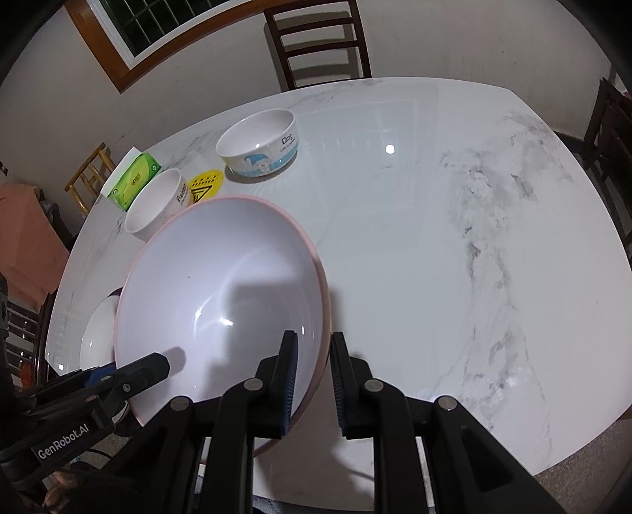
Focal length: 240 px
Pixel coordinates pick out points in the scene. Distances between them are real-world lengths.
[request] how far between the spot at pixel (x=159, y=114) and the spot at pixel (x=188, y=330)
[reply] 1336 mm
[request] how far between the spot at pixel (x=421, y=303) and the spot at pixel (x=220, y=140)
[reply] 324 mm
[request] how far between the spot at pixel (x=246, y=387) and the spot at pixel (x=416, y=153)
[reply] 320 mm
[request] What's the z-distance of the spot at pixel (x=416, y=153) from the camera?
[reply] 271 mm
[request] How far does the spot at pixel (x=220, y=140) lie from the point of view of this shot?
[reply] 289 mm
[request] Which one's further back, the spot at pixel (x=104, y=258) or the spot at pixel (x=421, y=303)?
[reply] the spot at pixel (x=104, y=258)
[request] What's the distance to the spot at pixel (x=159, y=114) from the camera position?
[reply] 889 mm
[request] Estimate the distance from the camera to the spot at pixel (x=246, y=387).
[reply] 74 mm
